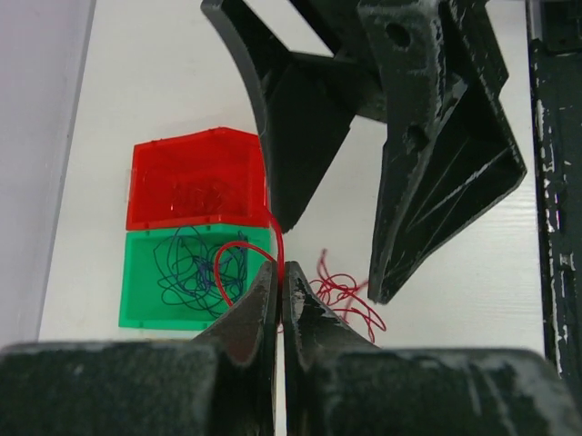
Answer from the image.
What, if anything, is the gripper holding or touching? A thin red cable.
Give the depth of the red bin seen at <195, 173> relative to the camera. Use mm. 575 millimetres.
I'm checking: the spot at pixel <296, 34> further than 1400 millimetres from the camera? No.
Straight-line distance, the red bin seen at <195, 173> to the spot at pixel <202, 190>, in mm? 31 millimetres.
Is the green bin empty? No, the green bin contains dark, thin cables.
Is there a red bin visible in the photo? Yes, a red bin is visible in the photo.
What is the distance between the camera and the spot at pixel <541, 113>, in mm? 434 millimetres.
